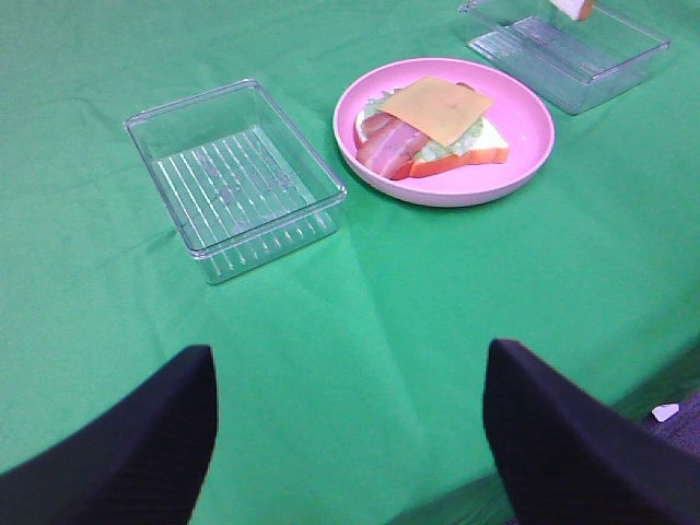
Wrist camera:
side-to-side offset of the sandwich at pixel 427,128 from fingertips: Approximately 8.0 cm right.
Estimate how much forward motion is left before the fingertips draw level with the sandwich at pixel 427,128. 40.9 cm more.
